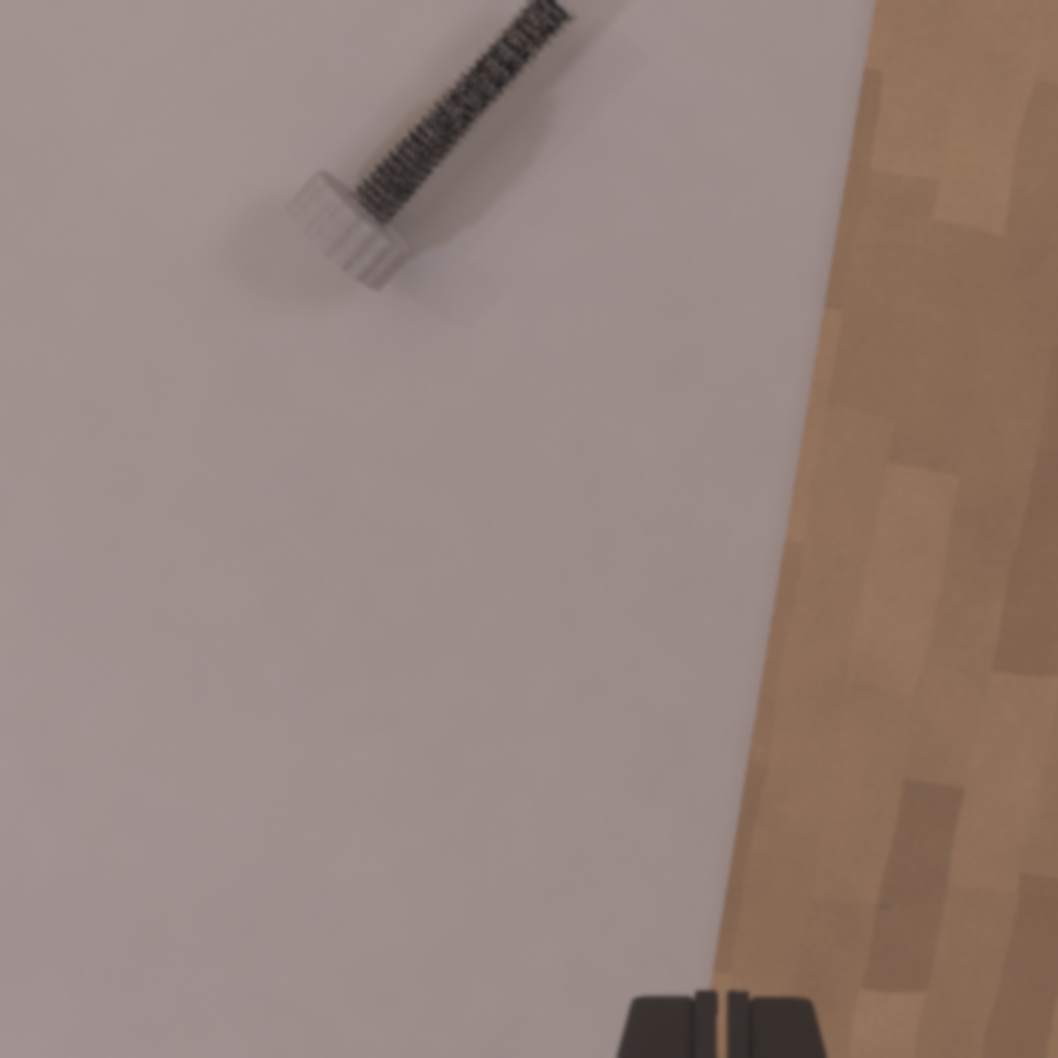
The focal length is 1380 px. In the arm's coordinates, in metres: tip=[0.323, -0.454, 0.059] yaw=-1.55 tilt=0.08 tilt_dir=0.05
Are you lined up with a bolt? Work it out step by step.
Bolt: pixel (369, 210)
Spot straight below the gripper: (724, 692)
Offset right in the image ≈ -0.055 m
Offset up in the image ≈ 0.081 m
Image right, in the arm's axes = (cos(yaw), sin(yaw)) = (cos(-1.55), sin(-1.55)) = (0.021, -1.000)
Image up, in the arm's axes = (-sin(yaw), cos(yaw)) = (1.000, 0.021)
Move = offset right * image right + offset up * image up = -0.055 * (0.021, -1.000) + 0.081 * (1.000, 0.021) = (0.080, 0.057) m
New position = tip + move = (0.323, -0.454) + (0.080, 0.057) = (0.403, -0.397) m
Length of the move = sqrt(0.080^2 + 0.057^2) = 0.098 m
Lined up (within 0.02 m)? 0.098 >= 0.02, so no
